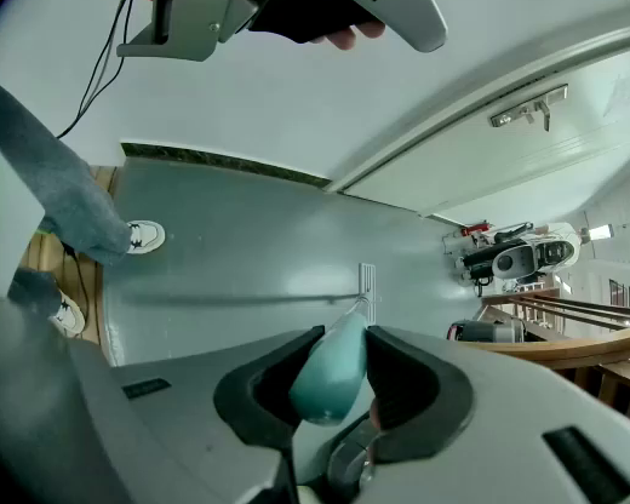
Of the two, the spot at pixel column 299, row 172 and the spot at pixel column 451, row 285, the farther is the spot at pixel column 451, row 285.
Of the two, the spot at pixel column 429, row 316 and the spot at pixel column 406, row 183, the farther is the spot at pixel column 429, row 316.
Of the two, the spot at pixel column 244, row 183 and the spot at pixel column 421, row 298, the farther is the spot at pixel column 421, row 298.
Seen from the camera, the spot at pixel column 486, row 296 lies at a depth of 2.5 metres.
